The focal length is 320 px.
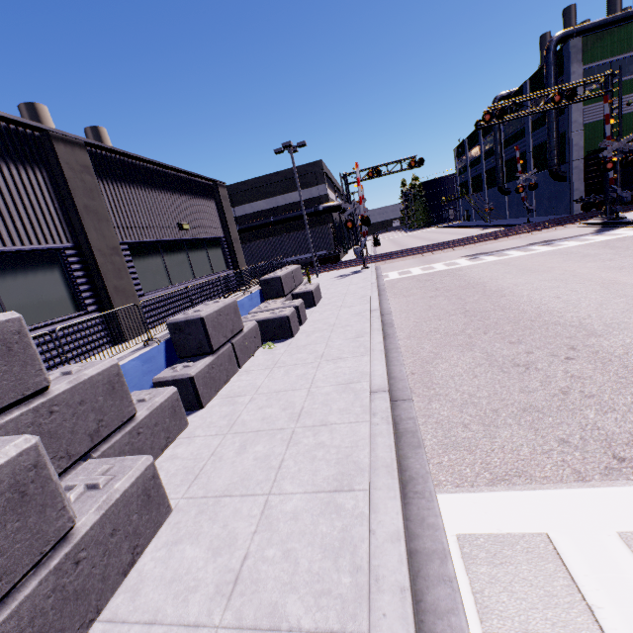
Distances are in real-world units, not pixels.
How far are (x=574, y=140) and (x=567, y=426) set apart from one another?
37.2m

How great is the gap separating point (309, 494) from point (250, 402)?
3.01 meters

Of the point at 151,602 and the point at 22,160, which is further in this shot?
the point at 22,160

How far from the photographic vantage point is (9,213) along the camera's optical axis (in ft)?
20.2

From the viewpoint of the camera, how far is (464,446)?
173 inches

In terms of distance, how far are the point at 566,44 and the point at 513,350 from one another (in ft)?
123

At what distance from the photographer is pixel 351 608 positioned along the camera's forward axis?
100 inches

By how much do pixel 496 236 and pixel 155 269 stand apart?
2716cm

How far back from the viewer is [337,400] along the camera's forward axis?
19.1 feet

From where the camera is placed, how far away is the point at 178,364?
705 cm

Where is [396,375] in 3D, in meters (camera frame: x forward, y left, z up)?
(6.71, -1.69, -1.25)

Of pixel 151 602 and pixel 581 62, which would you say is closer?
pixel 151 602

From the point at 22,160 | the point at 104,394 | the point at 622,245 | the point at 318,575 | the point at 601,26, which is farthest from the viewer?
the point at 601,26

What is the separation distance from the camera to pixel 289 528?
3.39 meters

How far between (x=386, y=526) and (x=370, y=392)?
278 cm

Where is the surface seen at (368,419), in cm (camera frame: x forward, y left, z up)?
(502, -82, -164)

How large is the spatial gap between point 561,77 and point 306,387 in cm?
4077

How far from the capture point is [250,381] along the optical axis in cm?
757

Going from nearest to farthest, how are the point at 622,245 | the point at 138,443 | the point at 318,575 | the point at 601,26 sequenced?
the point at 318,575, the point at 138,443, the point at 622,245, the point at 601,26

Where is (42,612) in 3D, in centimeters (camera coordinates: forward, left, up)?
(250, 217, -234)

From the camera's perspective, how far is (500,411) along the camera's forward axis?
4.93 m

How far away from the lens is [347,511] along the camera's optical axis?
3441 mm

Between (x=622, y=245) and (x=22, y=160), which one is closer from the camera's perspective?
(x=22, y=160)
